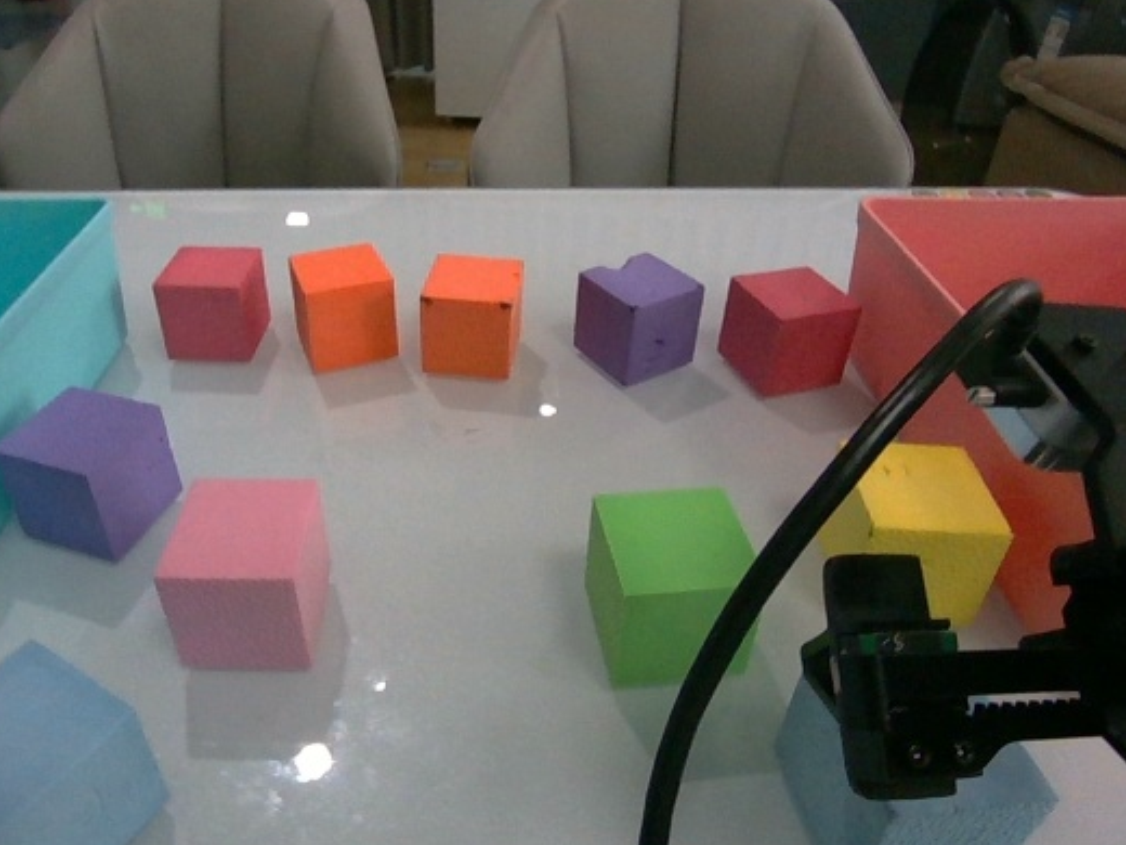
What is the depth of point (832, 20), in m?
0.97
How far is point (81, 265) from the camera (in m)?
0.52
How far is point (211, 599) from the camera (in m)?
0.35
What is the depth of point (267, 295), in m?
0.60
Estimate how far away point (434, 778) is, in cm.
34.2
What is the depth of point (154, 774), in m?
0.32
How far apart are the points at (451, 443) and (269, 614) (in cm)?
19.7
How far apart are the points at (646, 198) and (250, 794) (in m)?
0.90
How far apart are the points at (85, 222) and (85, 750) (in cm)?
36.8
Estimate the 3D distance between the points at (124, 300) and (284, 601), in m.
0.32
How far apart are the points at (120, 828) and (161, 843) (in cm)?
2.2
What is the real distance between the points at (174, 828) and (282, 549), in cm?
11.3
